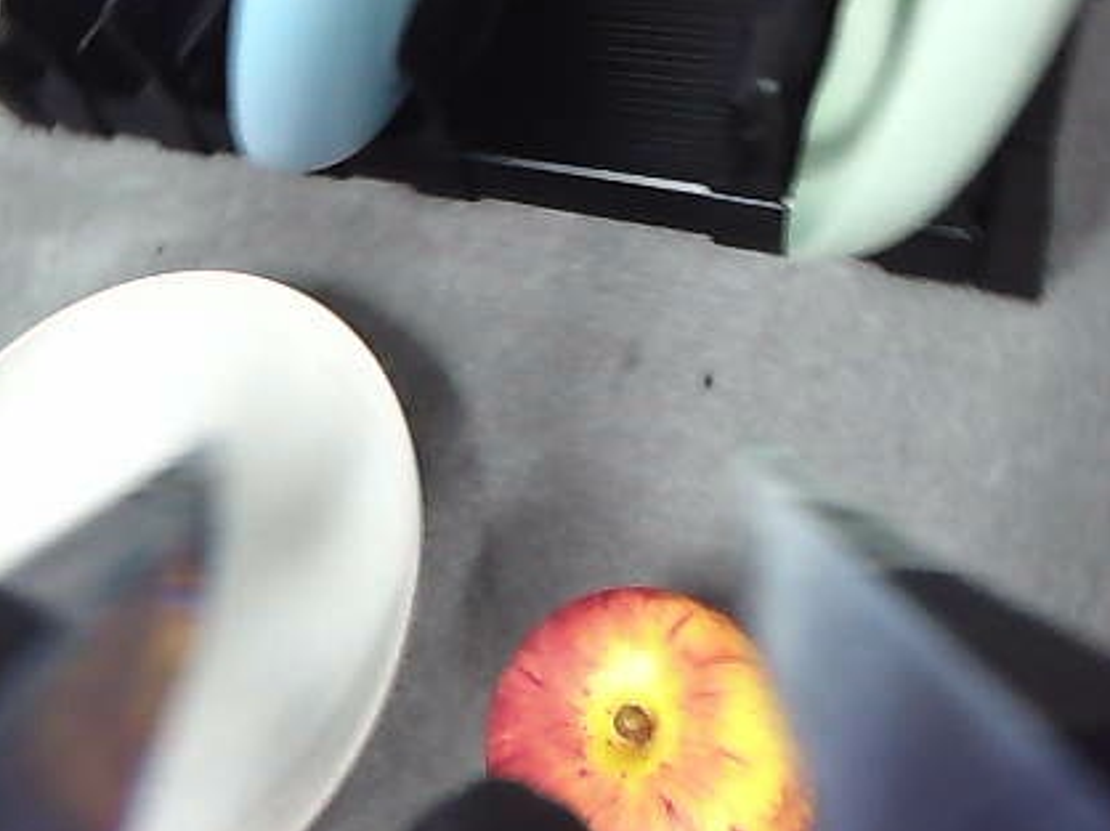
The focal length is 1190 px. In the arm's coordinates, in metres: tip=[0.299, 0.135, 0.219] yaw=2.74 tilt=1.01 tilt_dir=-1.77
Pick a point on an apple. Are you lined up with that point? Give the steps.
Apple: at (646, 739)
Where the gripper would land if lowered straight down: (690, 754)
Gap right in the image ≈ -0.010 m
Gap up in the image ≈ 0.005 m
Image right, in the arm's axes = (cos(yaw), sin(yaw)) = (cos(2.74), sin(2.74)) = (-0.920, 0.391)
Image up, in the arm's axes = (-sin(yaw), cos(yaw)) = (-0.391, -0.920)
Move = gap right × image right + gap up × image up = -0.010 × (-0.920, 0.391) + 0.005 × (-0.391, -0.920) = (0.007, -0.009) m
Goal = tip + move = (0.299, 0.135) + (0.007, -0.009) = (0.306, 0.126) m
Length of the move = √(0.007² + (-0.009)²) = 0.011 m
Lined up (within 0.02 m)? 0.011 < 0.02, so yes
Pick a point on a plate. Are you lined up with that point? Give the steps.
Plate: at (261, 434)
Where the gripper would land if lowered straight down: (690, 754)
Gap right in the image ≈ -0.137 m
Gap up in the image ≈ 0.116 m
Image right, in the arm's axes = (cos(yaw), sin(yaw)) = (cos(2.74), sin(2.74)) = (-0.920, 0.391)
Image up, in the arm's axes = (-sin(yaw), cos(yaw)) = (-0.391, -0.920)
Move = gap right × image right + gap up × image up = -0.137 × (-0.920, 0.391) + 0.116 × (-0.391, -0.920) = (0.081, -0.160) m
Goal = tip + move = (0.299, 0.135) + (0.081, -0.160) = (0.380, -0.025) m
Length of the move = √(0.081² + (-0.160)²) = 0.179 m
Lined up (within 0.02 m)? 0.179 ≥ 0.02, so no
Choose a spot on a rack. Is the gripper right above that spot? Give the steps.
Rack: at (646, 62)
Where the gripper would land if lowered straight down: (690, 754)
Gap right in the image ≈ 0.001 m
Gap up in the image ≈ 0.228 m
Image right, in the arm's axes = (cos(yaw), sin(yaw)) = (cos(2.74), sin(2.74)) = (-0.920, 0.391)
Image up, in the arm's axes = (-sin(yaw), cos(yaw)) = (-0.391, -0.920)
Move = gap right × image right + gap up × image up = 0.001 × (-0.920, 0.391) + 0.228 × (-0.391, -0.920) = (-0.090, -0.209) m
Goal = tip + move = (0.299, 0.135) + (-0.090, -0.209) = (0.209, -0.074) m
Length of the move = √((-0.090)² + (-0.209)²) = 0.228 m
Lined up (within 0.02 m)? 0.228 ≥ 0.02, so no
